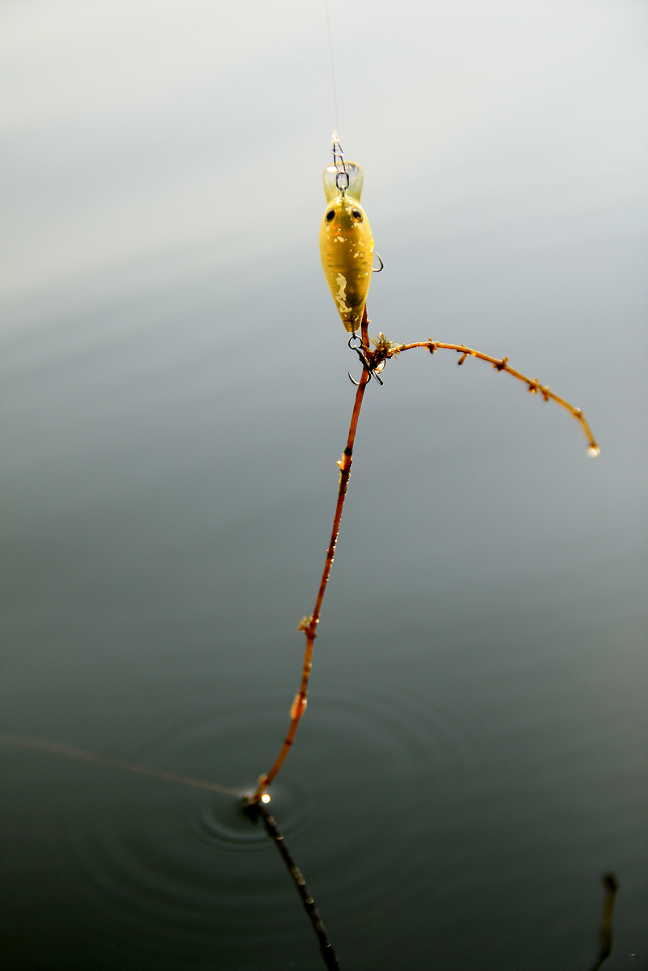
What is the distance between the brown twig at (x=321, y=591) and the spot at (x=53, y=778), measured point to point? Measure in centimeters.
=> approx. 16.9cm
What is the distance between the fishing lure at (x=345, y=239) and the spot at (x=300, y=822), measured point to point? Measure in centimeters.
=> approx. 21.6cm
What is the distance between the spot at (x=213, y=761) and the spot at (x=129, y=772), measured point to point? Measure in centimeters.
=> approx. 3.2cm
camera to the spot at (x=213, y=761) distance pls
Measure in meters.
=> approx. 0.474m
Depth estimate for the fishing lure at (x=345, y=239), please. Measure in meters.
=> approx. 0.322m
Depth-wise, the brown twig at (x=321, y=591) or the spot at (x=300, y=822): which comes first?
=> the brown twig at (x=321, y=591)
